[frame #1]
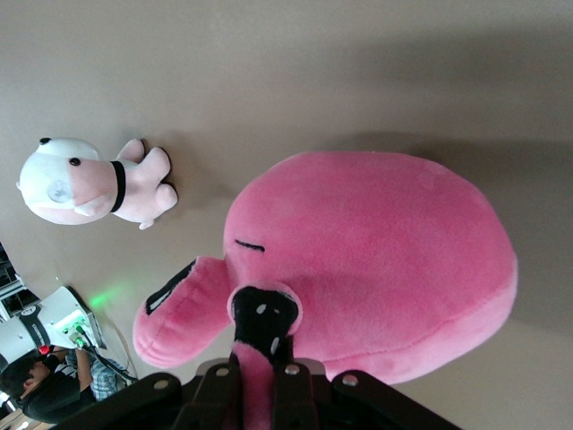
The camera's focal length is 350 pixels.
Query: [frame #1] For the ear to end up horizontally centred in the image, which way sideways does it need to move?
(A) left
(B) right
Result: B
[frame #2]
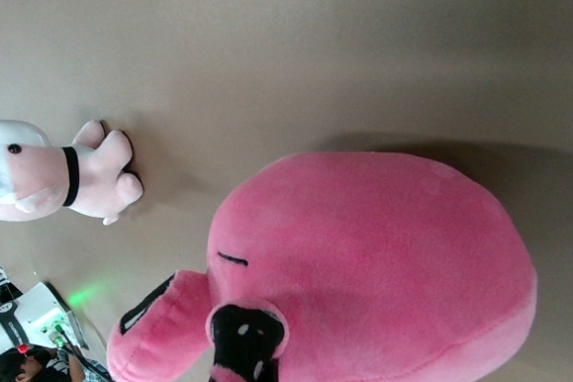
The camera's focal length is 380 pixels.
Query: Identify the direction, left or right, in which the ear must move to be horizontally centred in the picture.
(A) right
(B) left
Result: A
